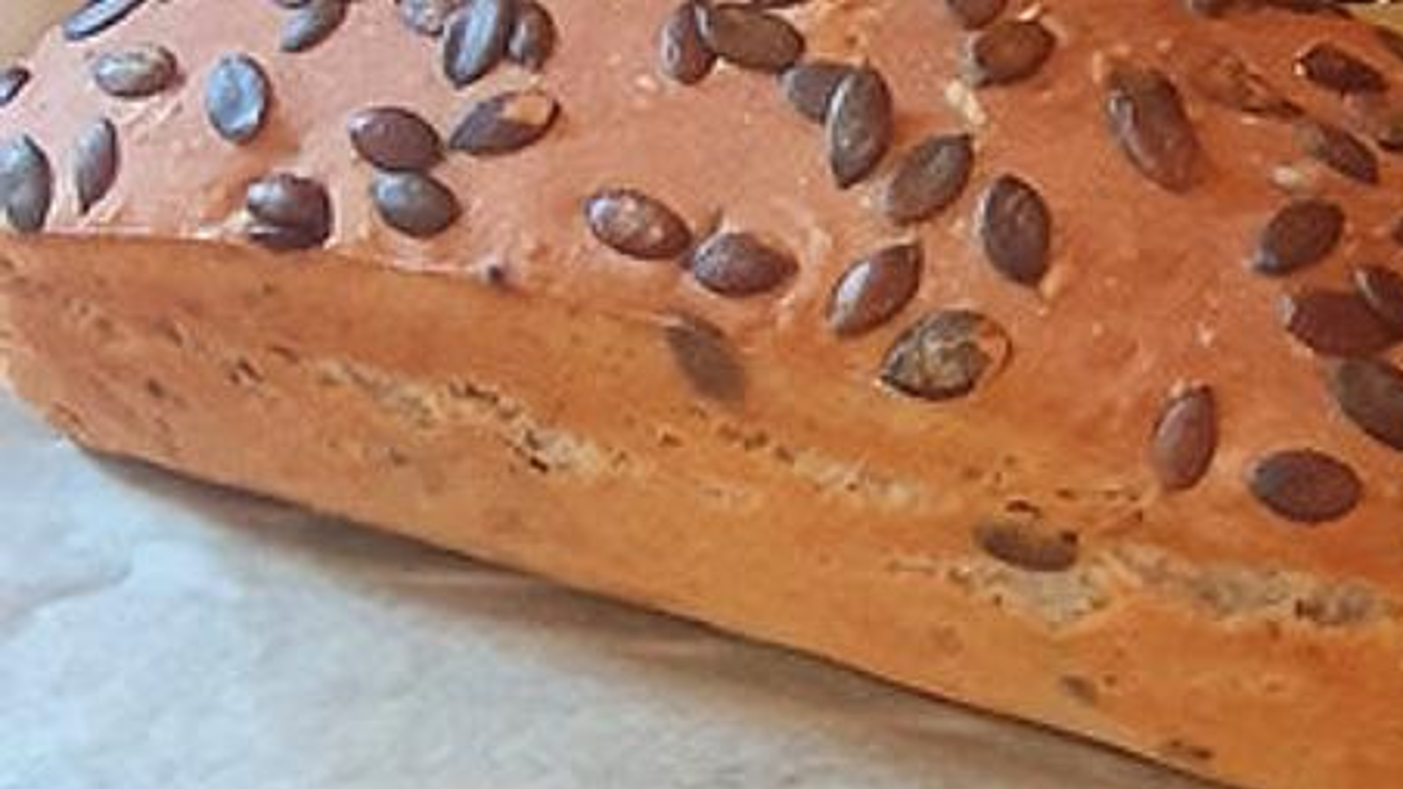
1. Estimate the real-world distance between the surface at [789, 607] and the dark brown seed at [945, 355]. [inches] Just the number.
1.5
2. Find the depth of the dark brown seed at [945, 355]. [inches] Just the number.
16.9
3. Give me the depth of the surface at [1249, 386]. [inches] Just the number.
16.7
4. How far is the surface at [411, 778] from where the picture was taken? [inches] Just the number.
17.6
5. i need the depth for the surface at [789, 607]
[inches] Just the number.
18.0
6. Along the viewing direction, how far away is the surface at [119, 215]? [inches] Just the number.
18.1
